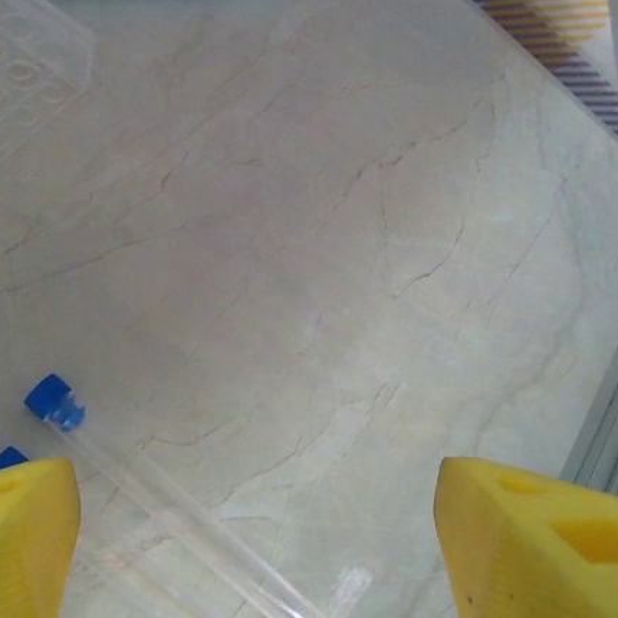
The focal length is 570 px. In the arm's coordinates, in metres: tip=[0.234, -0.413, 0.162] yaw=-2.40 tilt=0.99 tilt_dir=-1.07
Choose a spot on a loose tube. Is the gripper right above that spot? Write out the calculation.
Loose tube: at (160, 499)
Where the gripper would land: (127, 538)
Offset right in the image ≈ 0.011 m
Offset up in the image ≈ 0.014 m
Image right, in the arm's axes = (cos(yaw), sin(yaw)) = (cos(-2.40), sin(-2.40)) = (-0.737, -0.675)
Image up, in the arm's axes = (-sin(yaw), cos(yaw)) = (0.675, -0.737)
Move = offset right · image right + offset up · image up = 0.011 · (-0.737, -0.675) + 0.014 · (0.675, -0.737) = (0.001, -0.018) m
Goal = tip + move = (0.234, -0.413) + (0.001, -0.018) = (0.235, -0.431) m
Length of the move = √(0.001² + (-0.018)²) = 0.018 m
Lined up (within 0.02 m)? 0.018 < 0.02, so yes
